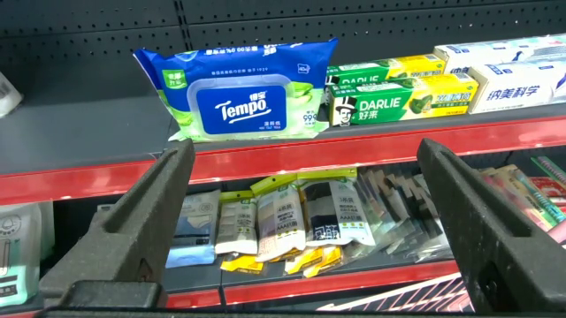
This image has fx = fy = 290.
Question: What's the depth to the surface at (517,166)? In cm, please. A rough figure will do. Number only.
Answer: 87

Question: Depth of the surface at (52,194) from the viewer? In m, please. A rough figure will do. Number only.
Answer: 0.37

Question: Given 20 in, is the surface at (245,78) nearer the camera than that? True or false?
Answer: true

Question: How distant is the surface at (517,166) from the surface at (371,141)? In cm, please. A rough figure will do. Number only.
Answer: 76

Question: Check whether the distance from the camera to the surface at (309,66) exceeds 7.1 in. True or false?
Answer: true

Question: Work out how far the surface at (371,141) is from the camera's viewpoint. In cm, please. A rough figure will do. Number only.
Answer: 40

